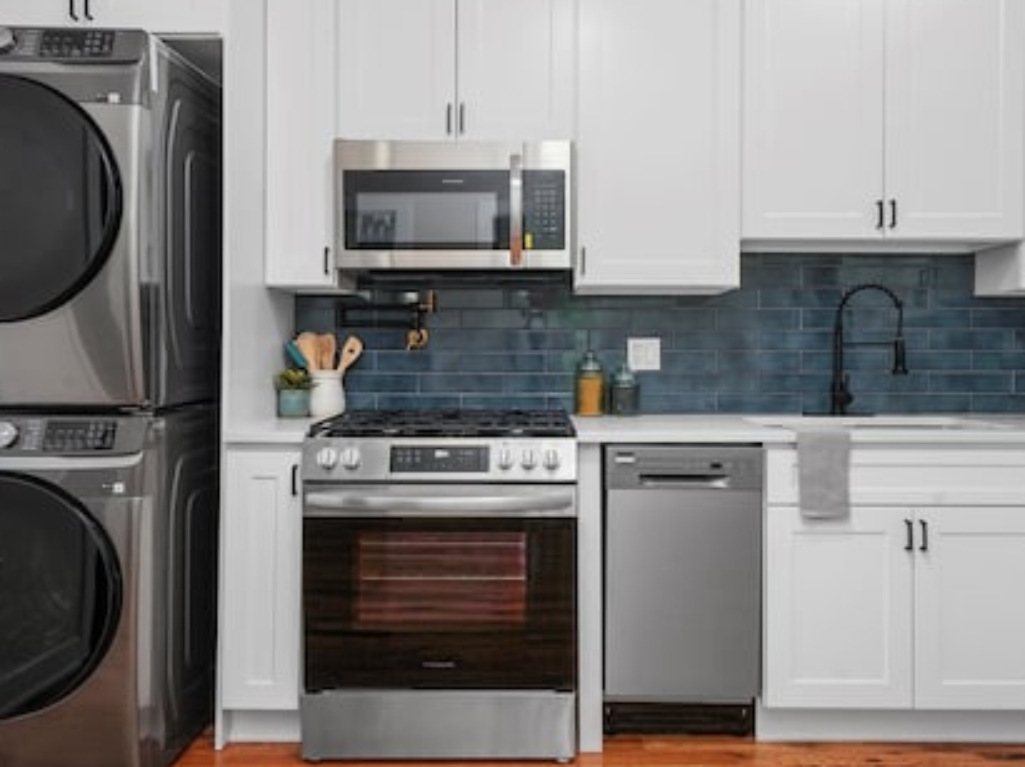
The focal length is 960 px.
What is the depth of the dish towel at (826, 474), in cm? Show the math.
Endpoints: (824, 427), (824, 521)
Actual size ≈ 26.1 cm
Apparent size = 521 - 427 = 94 px
Depth = focal length * actual size / apparent size = 960 * 26.1 / 94 = 266.6 cm
